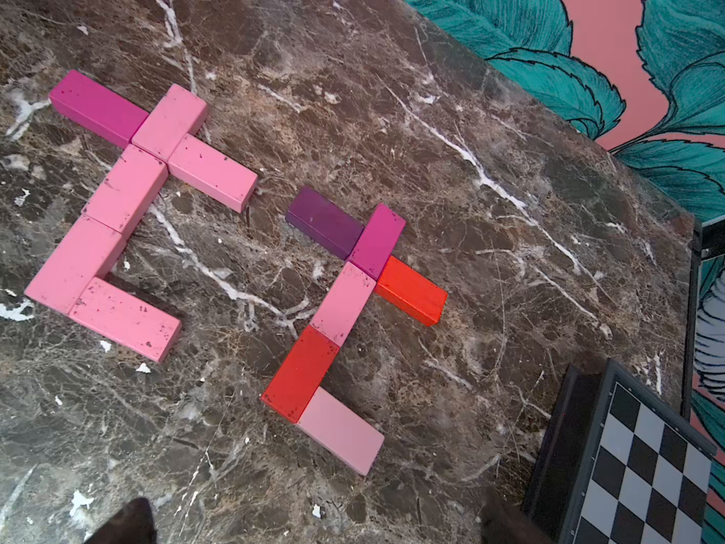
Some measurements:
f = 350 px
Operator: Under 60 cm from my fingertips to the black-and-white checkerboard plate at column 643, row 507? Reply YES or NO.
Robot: YES
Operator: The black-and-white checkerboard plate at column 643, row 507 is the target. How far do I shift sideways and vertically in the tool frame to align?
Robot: 25.8 cm to the right, 15.9 cm down
